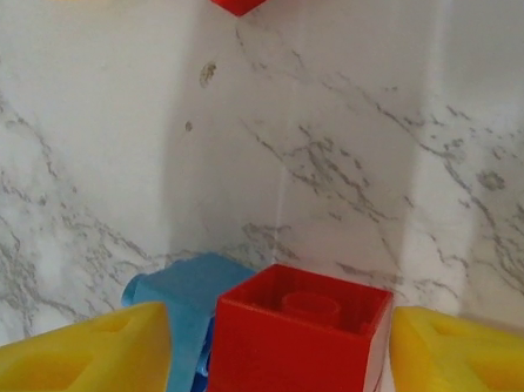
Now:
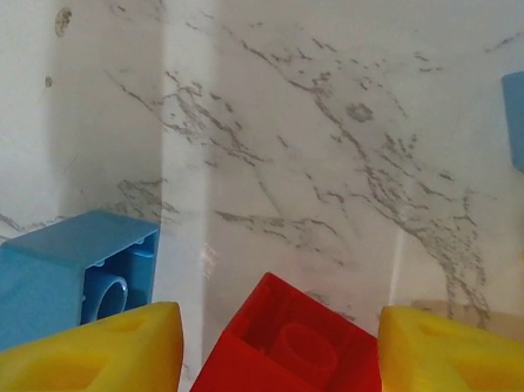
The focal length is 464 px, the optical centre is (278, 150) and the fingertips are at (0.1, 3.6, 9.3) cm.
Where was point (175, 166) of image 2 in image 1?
[300, 214]
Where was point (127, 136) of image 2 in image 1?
[256, 182]
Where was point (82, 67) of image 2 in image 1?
[221, 116]
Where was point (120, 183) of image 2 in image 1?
[245, 226]
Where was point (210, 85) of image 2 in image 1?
[342, 142]
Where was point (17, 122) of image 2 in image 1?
[156, 160]
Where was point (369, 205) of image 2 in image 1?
[495, 274]
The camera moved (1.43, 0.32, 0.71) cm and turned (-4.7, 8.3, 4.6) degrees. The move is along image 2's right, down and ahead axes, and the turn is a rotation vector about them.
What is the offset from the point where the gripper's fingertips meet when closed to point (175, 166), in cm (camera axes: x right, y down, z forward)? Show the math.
Match in image 1: (300, 214)
Lens distortion: small
Without the rotation = (300, 214) rotated by (4.7, -8.3, -4.6) degrees = (236, 176)
Shift in x = 236 - 175 = 61 px
Pixels from centre = 236 - 278 = -42 px
Depth = (focal length * move right - pixels from centre * move ahead) / shift = (464 * 1.43 - (-42) * 0.71) / 61 = (663.52 - (-29.82)) / 61 = 693.34 / 61 = 11.4 cm
Right of the camera = (x - centre x) * depth / focal length = (175 - 278) * 11.4 / 464 = -2.5 cm
Down from the camera = (y - centre y) * depth / focal length = (166 - 150) * 11.4 / 464 = 0.4 cm
Offset = (right, down, depth) - fingertips = (-2.5, 0.4, 11.4) - (0.1, 3.6, 9.3) = (-2.6, -3.2, 2.1) cm
Between the fingers? no
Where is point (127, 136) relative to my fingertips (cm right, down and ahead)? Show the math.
Match in image 1: (256, 182)
Lens distortion: small
Without the rotation = (256, 182) rotated by (4.7, -8.3, -4.6) degrees = (189, 148)
Shift in x = 189 - 127 = 62 px
Pixels from centre = 189 - 278 = -89 px
Depth = (focal length * move right - pixels from centre * move ahead) / shift = (464 * 1.43 - (-89) * 0.71) / 62 = (663.52 - (-63.19)) / 62 = 726.71 / 62 = 11.7 cm
Right of the camera = (x - centre x) * depth / focal length = (127 - 278) * 11.7 / 464 = -3.8 cm
Down from the camera = (y - centre y) * depth / focal length = (136 - 150) * 11.7 / 464 = -0.4 cm
Offset = (right, down, depth) - fingertips = (-3.8, -0.4, 11.7) - (0.1, 3.6, 9.3) = (-3.9, -4.0, 2.4) cm
Between the fingers? no
